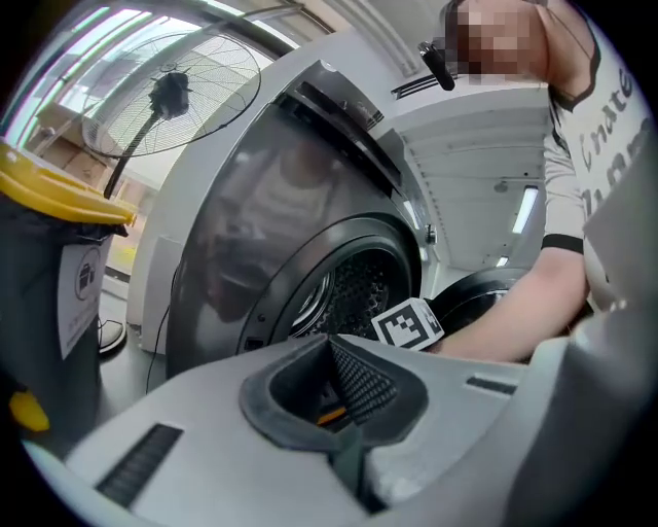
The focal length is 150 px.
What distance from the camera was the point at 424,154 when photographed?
6.108ft

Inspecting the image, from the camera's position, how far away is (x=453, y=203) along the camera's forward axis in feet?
8.220

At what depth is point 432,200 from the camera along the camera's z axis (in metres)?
2.721

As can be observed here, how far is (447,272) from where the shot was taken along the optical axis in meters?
4.968

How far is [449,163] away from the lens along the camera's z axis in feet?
5.760

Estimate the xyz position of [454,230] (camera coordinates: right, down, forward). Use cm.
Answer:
(325.1, -76.7, 326.8)

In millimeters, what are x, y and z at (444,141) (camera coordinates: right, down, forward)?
(1576, -1589, 1481)

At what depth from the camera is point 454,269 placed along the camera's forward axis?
4.844 m

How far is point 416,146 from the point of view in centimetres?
178.9

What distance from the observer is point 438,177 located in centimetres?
213.4

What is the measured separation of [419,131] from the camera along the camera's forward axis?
5.032 ft

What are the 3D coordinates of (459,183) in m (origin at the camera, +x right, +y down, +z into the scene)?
(2.238, -1.296, 2.011)
